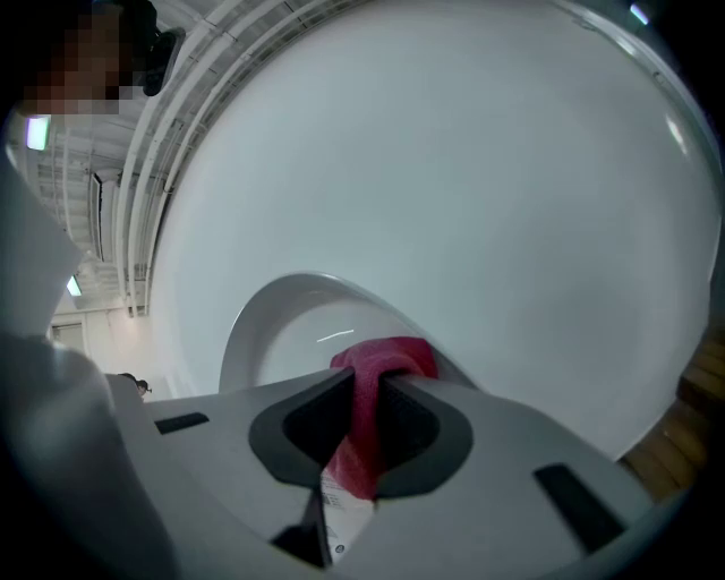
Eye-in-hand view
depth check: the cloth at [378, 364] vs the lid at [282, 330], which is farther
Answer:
The lid.
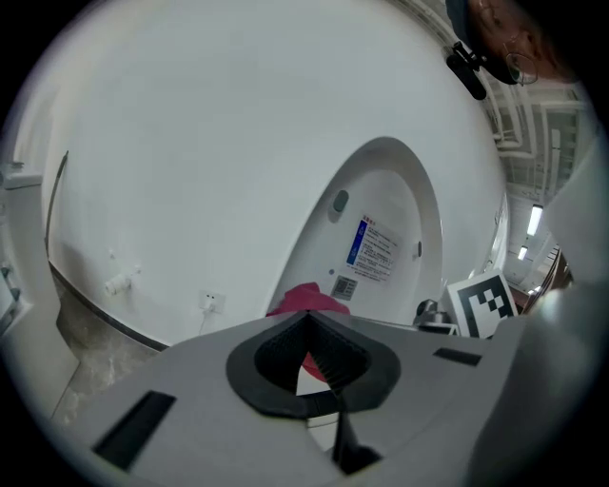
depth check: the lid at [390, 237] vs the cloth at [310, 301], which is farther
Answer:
The lid.
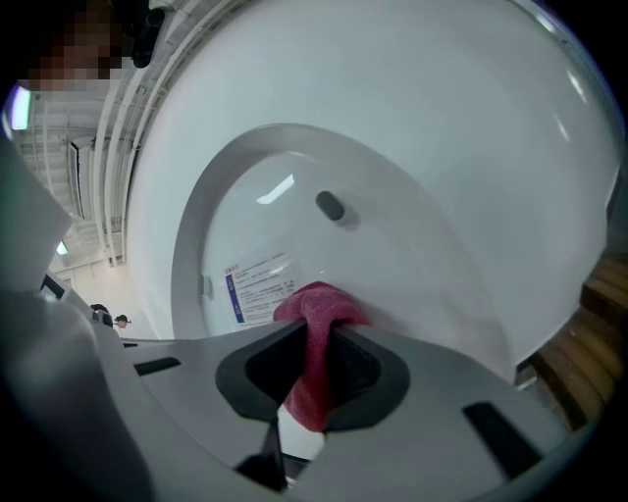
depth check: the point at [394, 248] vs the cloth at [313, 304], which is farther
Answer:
The point at [394, 248].
